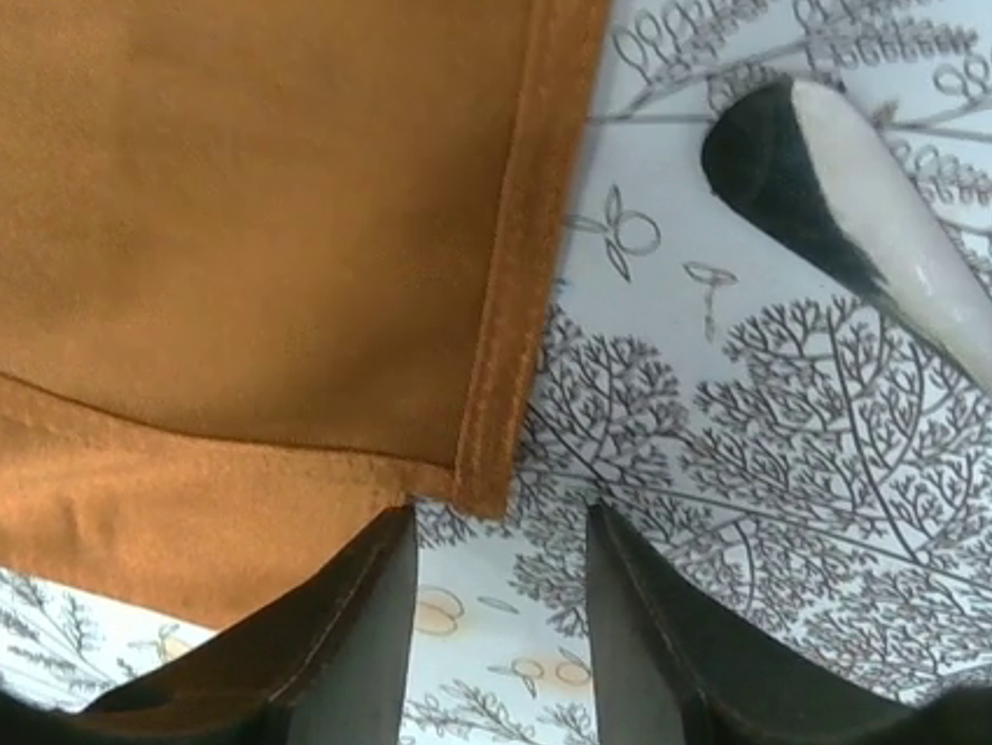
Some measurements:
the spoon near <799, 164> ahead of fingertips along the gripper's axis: 0.8 cm.
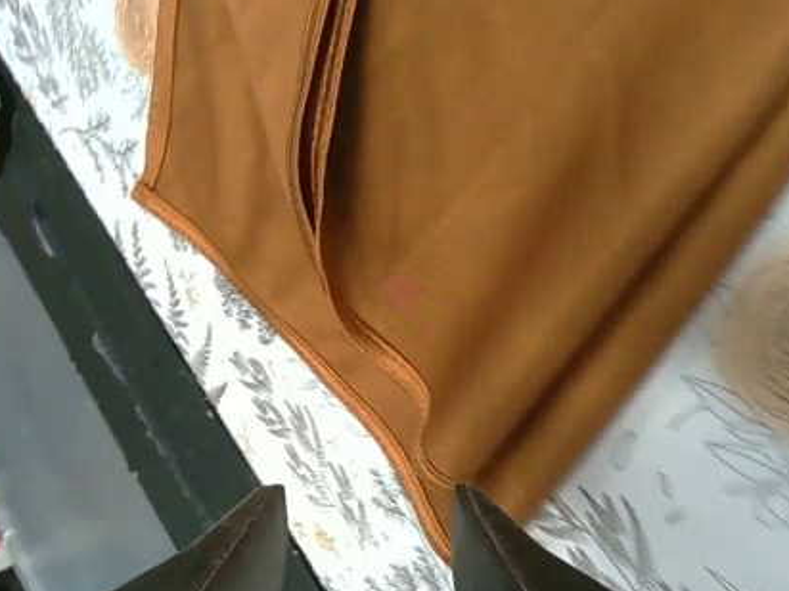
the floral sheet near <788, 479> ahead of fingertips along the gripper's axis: 1.7 cm.
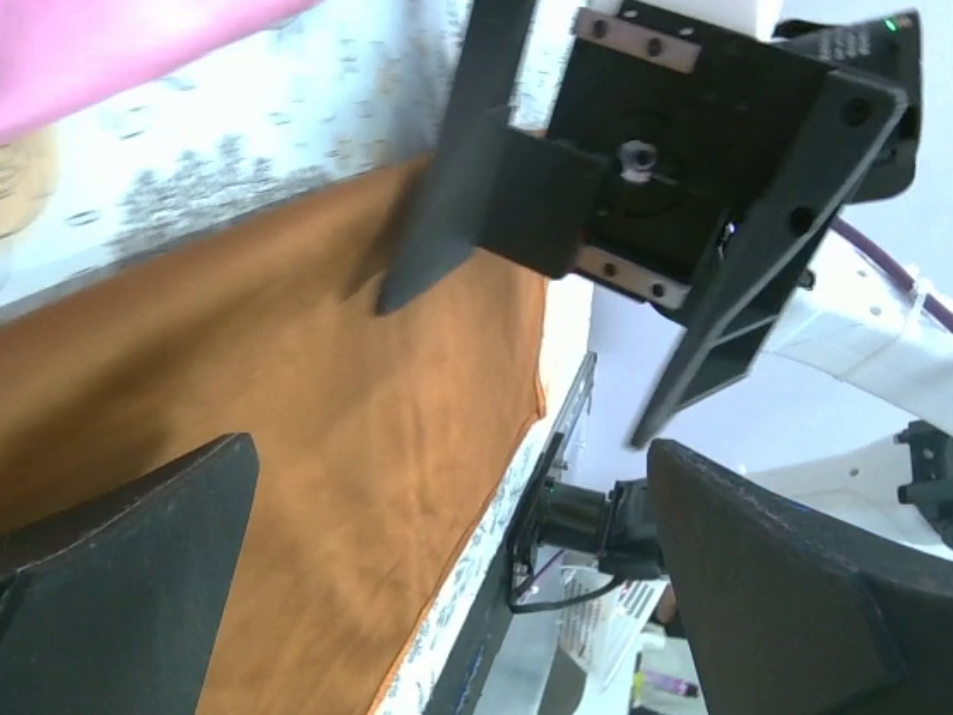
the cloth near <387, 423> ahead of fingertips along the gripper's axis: 7.4 cm.
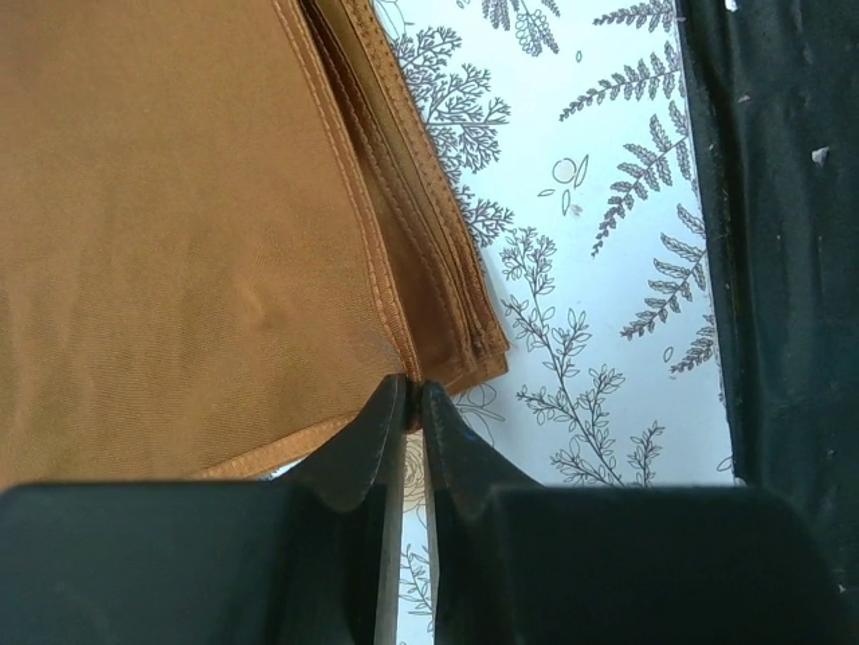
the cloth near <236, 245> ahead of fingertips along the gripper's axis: 5.6 cm.
